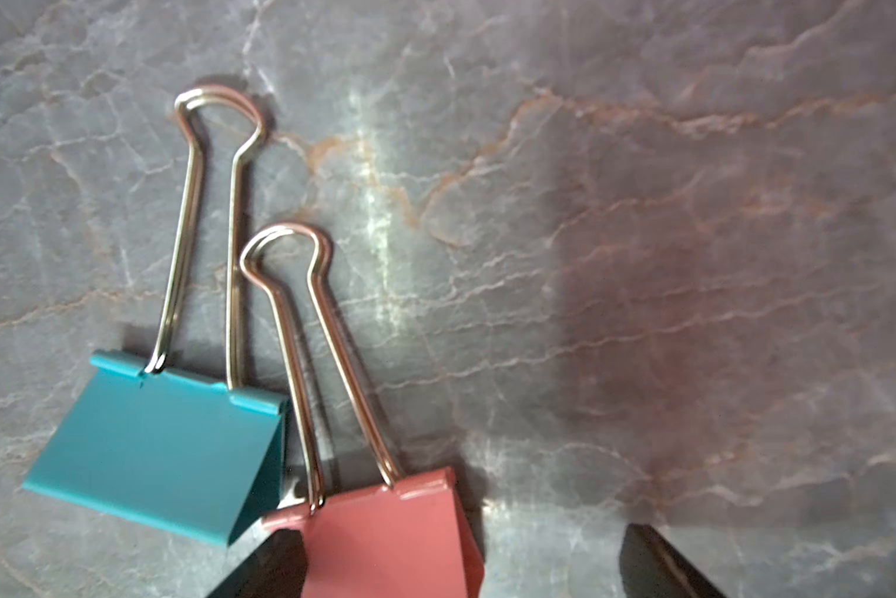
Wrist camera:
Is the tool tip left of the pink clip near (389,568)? No.
